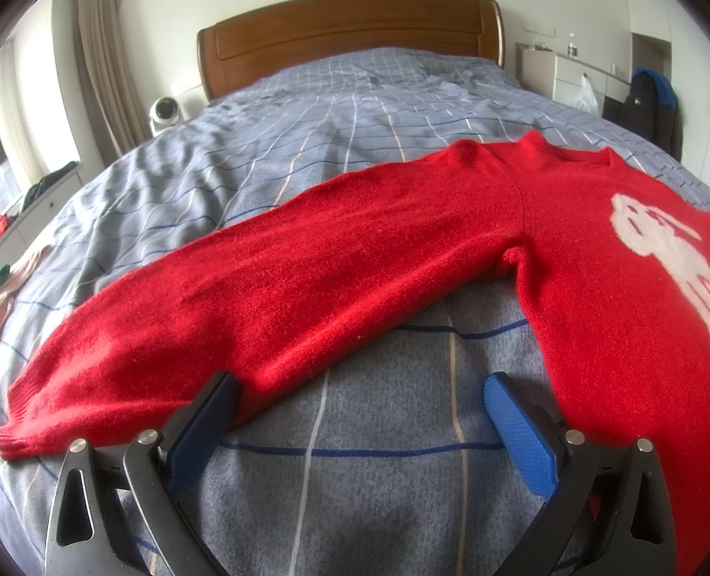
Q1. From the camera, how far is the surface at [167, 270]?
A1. 13.0 cm

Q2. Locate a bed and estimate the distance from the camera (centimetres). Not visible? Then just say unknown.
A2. [353, 118], 36.8 cm

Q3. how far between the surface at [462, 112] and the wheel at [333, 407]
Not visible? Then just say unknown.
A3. unknown

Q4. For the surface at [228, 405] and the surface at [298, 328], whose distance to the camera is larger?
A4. the surface at [298, 328]

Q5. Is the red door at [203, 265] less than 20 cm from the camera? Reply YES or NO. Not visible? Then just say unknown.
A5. unknown

